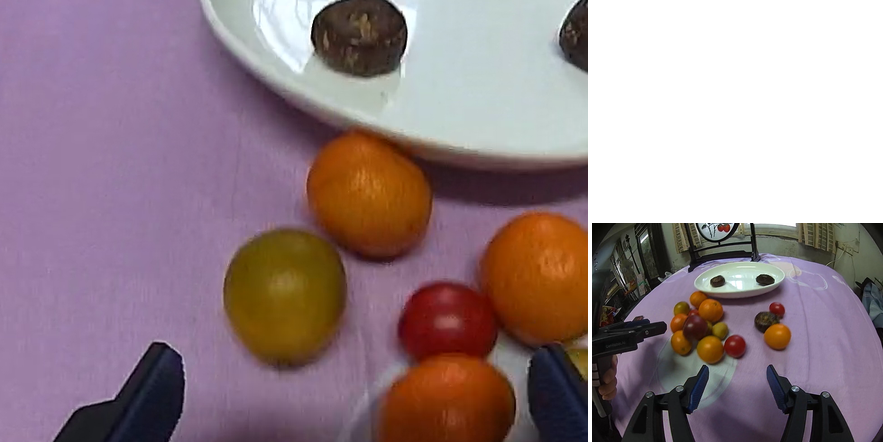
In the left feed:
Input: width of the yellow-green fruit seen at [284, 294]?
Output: about 3.6 centimetres
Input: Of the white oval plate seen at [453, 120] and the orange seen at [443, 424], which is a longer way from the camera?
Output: the white oval plate
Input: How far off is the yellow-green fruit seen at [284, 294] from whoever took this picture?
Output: about 15.4 centimetres
